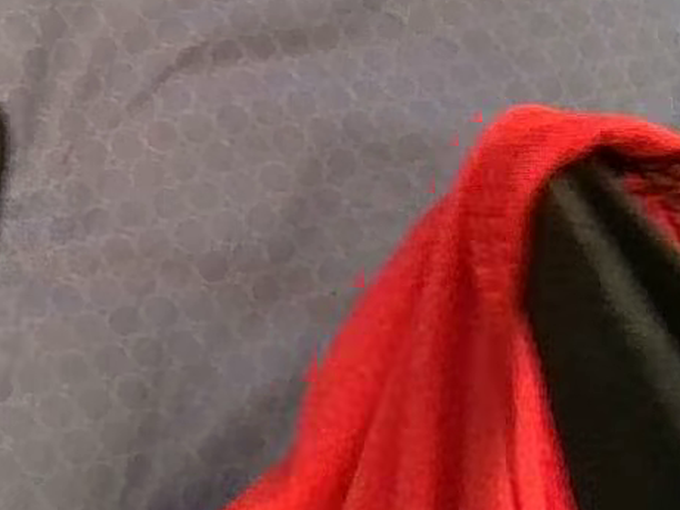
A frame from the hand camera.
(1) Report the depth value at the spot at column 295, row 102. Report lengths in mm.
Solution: 202 mm
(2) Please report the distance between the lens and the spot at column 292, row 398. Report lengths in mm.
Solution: 204 mm
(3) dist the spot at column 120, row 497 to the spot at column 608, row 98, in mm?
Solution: 136 mm
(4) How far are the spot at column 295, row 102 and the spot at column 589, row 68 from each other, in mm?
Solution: 67 mm
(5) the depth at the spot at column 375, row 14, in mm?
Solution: 206 mm
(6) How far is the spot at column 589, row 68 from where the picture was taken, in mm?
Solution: 221 mm
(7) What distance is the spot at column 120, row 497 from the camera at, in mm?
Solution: 191 mm
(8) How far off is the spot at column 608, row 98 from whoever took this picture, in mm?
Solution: 222 mm
